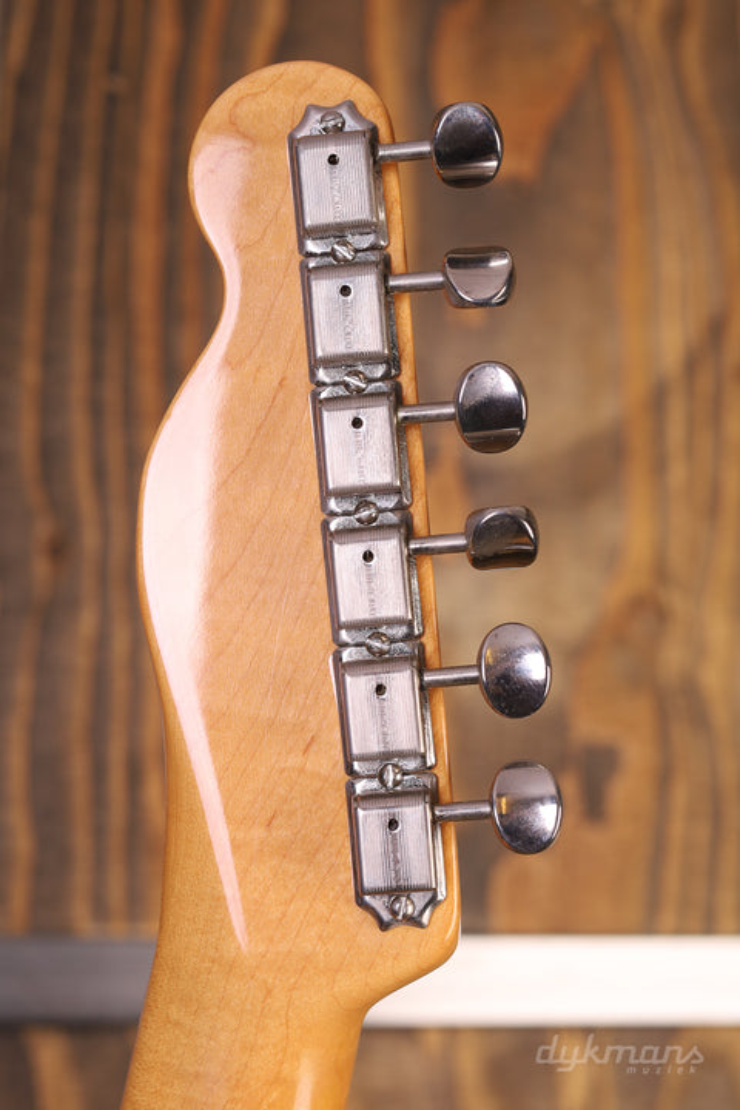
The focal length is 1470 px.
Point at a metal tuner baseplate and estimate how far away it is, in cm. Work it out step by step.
Pixel: (387, 501)
Opposite edges: (344, 100), (430, 914)
Size in pixels = √((430 - 344)² + (914 - 100)²) = 819 px
Physical size ≈ 14.5 cm
Distance = focal length × physical size / size in pixels = 1470 × 14.5 / 819 = 26.0 cm
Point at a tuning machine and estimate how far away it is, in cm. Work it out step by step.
Pixel: (383, 438)
Opposite edges: (318, 460), (523, 392)
Size in pixels = √((523 - 318)² + (460 - 392)²) = 216 px
Physical size ≈ 3.8 cm
Distance = focal length × physical size / size in pixels = 1470 × 3.8 / 216 = 25.9 cm
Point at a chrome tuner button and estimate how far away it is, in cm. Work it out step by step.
Pixel: (480, 407)
Opposite edges: (396, 415), (526, 404)
Size in pixels = √((526 - 396)² + (415 - 404)²) = 130 px
Physical size ≈ 2.3 cm
Distance = focal length × physical size / size in pixels = 1470 × 2.3 / 130 = 26.0 cm
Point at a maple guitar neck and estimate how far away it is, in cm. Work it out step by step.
Pixel: (316, 603)
Opposite edges: (285, 1104), (339, 71)
Size in pixels = √((339 - 285)² + (1104 - 71)²) = 1034 px
Physical size ≈ 18.7 cm
Distance = focal length × physical size / size in pixels = 1470 × 18.7 / 1034 = 26.6 cm
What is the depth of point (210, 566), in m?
0.27
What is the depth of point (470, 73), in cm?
39.9
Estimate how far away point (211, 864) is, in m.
0.27
